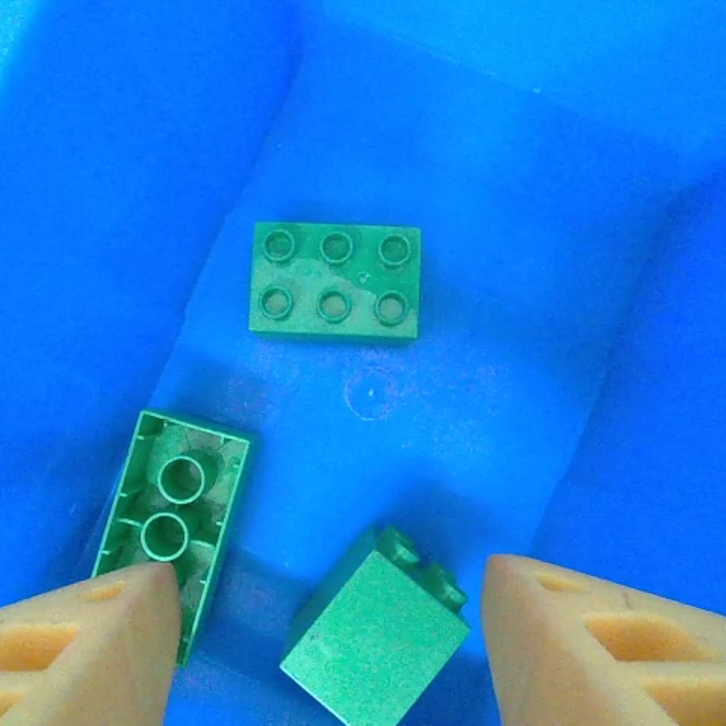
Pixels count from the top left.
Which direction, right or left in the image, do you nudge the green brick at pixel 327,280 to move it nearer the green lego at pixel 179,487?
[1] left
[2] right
[1] left

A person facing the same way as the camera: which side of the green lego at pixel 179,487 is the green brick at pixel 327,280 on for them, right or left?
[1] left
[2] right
[2] right

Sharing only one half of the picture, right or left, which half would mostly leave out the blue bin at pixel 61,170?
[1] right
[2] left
[1] right

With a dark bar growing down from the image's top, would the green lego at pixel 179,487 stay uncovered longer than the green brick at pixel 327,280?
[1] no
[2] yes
[2] yes

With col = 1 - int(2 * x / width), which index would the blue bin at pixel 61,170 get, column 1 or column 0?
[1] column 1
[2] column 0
[1] column 1

